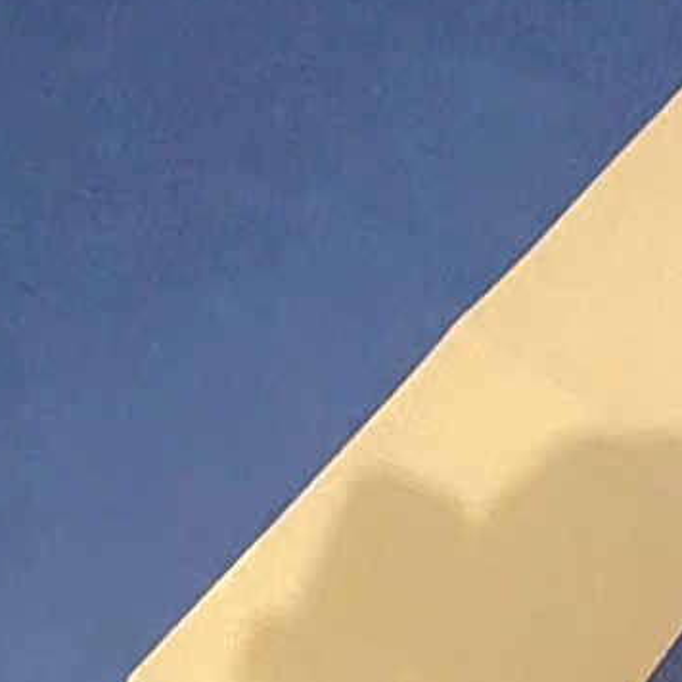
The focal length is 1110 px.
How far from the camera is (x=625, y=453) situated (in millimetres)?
534

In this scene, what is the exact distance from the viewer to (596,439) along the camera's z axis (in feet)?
1.764

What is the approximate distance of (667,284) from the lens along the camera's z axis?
58.3 centimetres

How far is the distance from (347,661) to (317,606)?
0.029m

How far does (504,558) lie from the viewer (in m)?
0.514

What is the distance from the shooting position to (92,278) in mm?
909

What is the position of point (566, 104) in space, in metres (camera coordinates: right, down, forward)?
(0.171, -0.177, 0.839)

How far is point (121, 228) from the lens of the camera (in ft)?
2.974

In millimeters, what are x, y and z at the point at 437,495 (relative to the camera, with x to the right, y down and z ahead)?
(47, 75, 528)

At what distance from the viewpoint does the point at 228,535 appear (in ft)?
3.063

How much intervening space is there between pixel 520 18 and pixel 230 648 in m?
0.527

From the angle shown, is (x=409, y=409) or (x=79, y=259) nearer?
(x=409, y=409)

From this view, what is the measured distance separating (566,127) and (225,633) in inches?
20.19

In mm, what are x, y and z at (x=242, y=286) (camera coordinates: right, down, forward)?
(-80, -44, 942)

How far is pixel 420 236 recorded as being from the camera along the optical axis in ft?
3.015

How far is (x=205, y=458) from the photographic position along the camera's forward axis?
938 millimetres

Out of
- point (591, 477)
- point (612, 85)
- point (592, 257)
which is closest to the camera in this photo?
point (591, 477)

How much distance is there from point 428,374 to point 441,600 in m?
0.116

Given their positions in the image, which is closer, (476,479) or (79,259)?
(476,479)

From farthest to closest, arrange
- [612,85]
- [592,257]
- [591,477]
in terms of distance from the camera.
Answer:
[612,85] → [592,257] → [591,477]

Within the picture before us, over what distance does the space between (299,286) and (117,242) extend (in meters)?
0.149

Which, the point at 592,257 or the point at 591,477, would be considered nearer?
the point at 591,477

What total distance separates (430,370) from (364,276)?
15.13 inches
